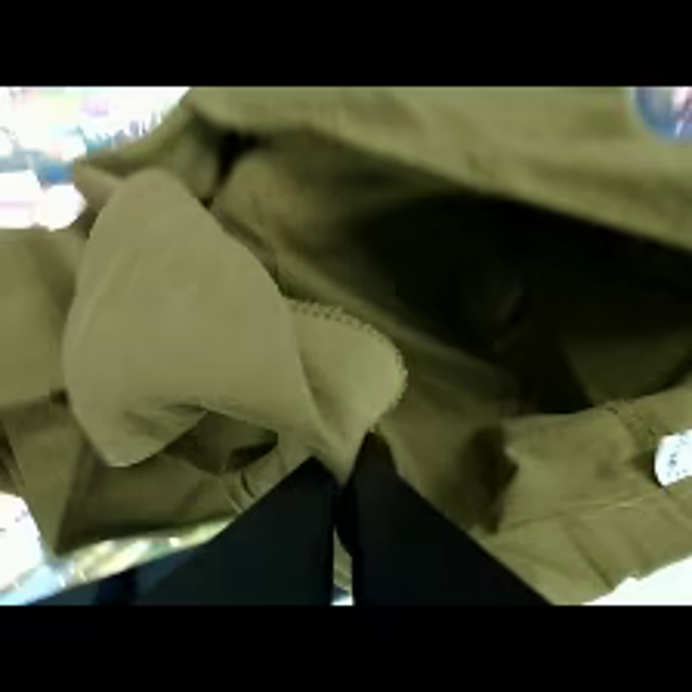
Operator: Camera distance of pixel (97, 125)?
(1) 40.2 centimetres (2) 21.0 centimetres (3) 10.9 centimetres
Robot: 1
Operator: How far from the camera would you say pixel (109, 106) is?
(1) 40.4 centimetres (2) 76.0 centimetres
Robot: 1
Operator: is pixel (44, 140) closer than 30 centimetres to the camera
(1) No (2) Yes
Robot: 1
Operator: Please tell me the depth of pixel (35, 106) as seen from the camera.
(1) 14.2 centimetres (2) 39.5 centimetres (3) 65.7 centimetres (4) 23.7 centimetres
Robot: 2
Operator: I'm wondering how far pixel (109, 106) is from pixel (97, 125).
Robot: 1.2 centimetres
